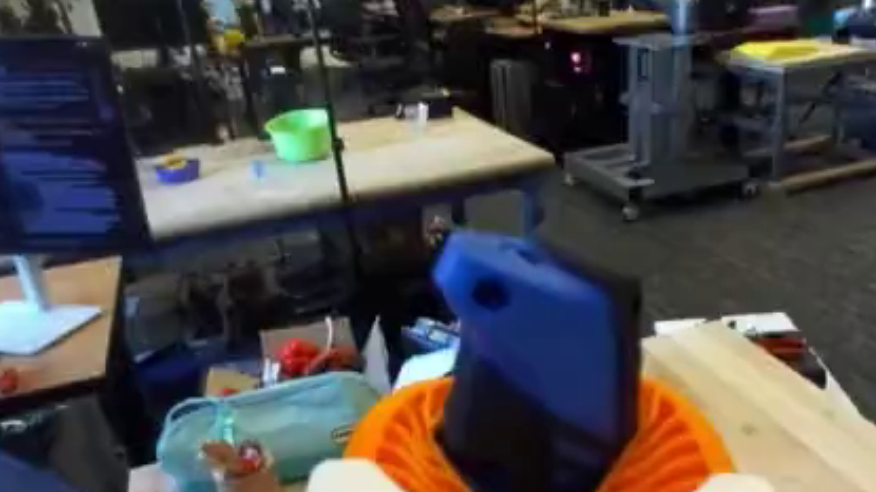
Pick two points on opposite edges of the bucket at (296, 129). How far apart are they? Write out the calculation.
Physical span ~ 17.9 cm
Edge pixels: (273, 140), (327, 131)
Span in pixels = sqrt((327 - 273)**2 + (140 - 131)**2) = 55 px
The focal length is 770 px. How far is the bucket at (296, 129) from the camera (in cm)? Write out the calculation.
Depth = focal length * physical span / span in pixels = 770 * 17.9 / 55 = 250.6 cm
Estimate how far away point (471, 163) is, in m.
2.374
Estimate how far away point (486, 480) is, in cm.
15.4
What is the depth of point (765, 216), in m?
3.890
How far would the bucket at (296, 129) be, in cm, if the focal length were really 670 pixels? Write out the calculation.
Depth = focal length * physical span / span in pixels = 670 * 17.9 / 55 = 218.1 cm
